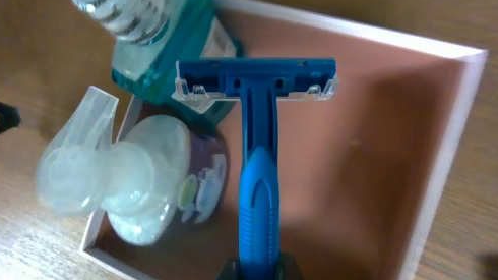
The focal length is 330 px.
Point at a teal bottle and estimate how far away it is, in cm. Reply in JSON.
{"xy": [153, 8], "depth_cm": 15.2}
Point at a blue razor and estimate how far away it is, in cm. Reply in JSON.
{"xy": [253, 81], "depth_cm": 8.8}
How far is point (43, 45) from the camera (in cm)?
36.4
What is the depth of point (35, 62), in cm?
36.4
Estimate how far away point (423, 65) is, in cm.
19.5
